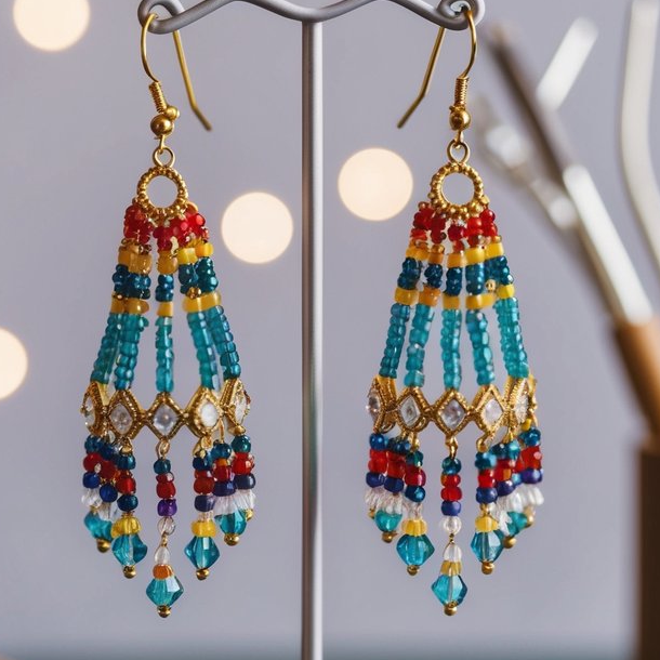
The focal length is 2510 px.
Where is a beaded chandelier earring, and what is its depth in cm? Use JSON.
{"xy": [498, 412], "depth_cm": 28.2}
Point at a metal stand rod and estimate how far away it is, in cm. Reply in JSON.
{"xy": [308, 348], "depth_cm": 29.1}
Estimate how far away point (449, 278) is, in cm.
28.2
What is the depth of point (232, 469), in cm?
28.2
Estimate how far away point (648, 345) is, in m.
0.405
